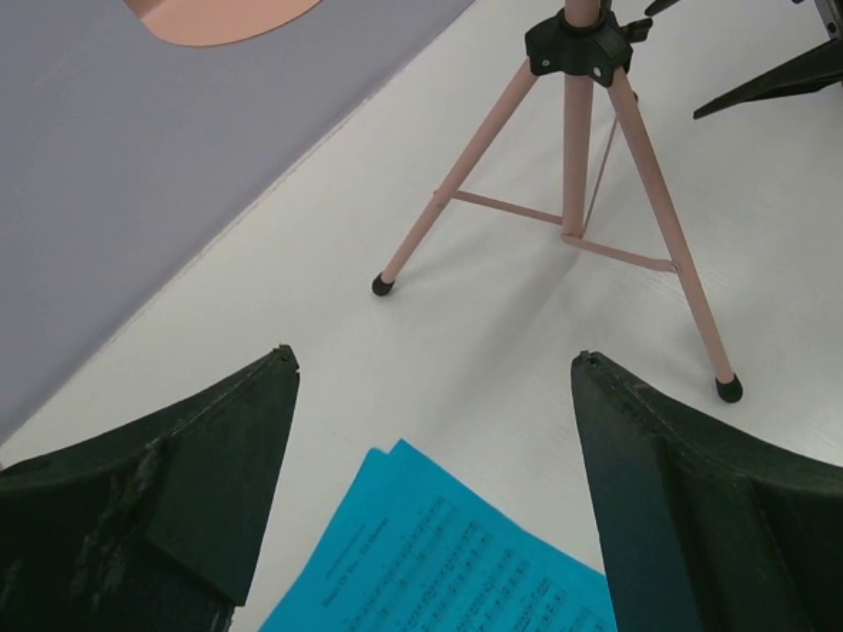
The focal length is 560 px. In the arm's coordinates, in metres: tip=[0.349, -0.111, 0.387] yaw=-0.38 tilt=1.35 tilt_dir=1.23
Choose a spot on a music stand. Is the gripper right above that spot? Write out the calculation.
Music stand: pixel (581, 43)
Where the gripper would land: (528, 514)
Error right in the image ≈ 0.060 m
Error up in the image ≈ 0.219 m
Image right, in the arm's axes = (cos(yaw), sin(yaw)) = (cos(-0.38), sin(-0.38)) = (0.929, -0.371)
Image up, in the arm's axes = (-sin(yaw), cos(yaw)) = (0.371, 0.929)
Move = error right · image right + error up · image up = 0.060 · (0.929, -0.371) + 0.219 · (0.371, 0.929) = (0.137, 0.181) m
Goal = tip + move = (0.349, -0.111) + (0.137, 0.181) = (0.486, 0.070) m
Length of the move = √(0.137² + 0.181²) = 0.227 m
Lined up (within 0.02 m)? 0.227 ≥ 0.02, so no
